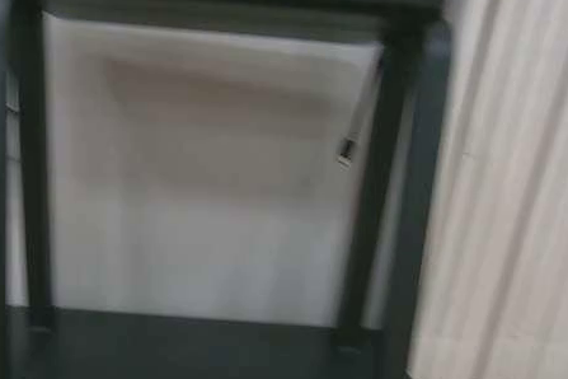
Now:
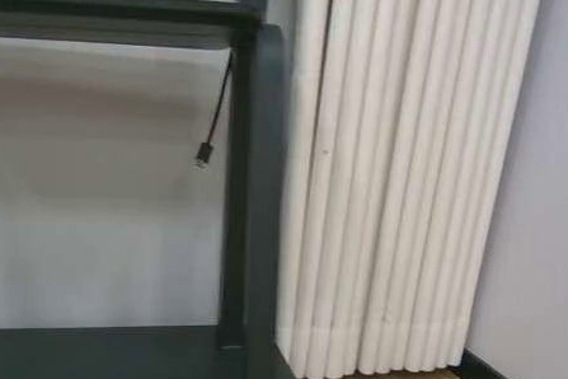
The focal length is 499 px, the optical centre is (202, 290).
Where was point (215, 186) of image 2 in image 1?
[341, 185]
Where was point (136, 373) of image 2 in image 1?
[255, 367]
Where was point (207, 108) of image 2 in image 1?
[348, 105]
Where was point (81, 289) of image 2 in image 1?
[197, 279]
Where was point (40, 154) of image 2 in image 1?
[172, 144]
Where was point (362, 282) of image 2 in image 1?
[494, 295]
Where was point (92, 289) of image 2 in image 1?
[207, 280]
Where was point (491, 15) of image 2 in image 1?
out of view
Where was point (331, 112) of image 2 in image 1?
[482, 114]
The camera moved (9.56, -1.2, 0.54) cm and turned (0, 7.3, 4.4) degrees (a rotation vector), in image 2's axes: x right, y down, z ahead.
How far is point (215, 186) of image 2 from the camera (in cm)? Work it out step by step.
In image 1: (341, 185)
Lens distortion: small
Corrected for the turn = (341, 185) rotated by (0, -7.3, -4.4) degrees = (266, 180)
Parallax in x = 266 - 215 = 51 px
Pixels from centre = 266 - 202 = 64 px
Depth = (focal length · move right - pixels from centre · move ahead) / parallax = (499 · 9.56 - 64 · 0.54) / 51 = (4770.44 - 34.56) / 51 = 4735.88 / 51 = 92.9 cm
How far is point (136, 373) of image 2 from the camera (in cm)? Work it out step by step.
In image 1: (255, 367)
Lens distortion: small
Corrected for the turn = (255, 367) rotated by (0, -7.3, -4.4) degrees = (197, 365)
Parallax in x = 197 - 136 = 61 px
Pixels from centre = 197 - 202 = -5 px
Depth = (focal length · move right - pixels from centre · move ahead) / parallax = (499 · 9.56 - (-5) · 0.54) / 61 = (4770.44 - (-2.7)) / 61 = 4773.14 / 61 = 78.2 cm
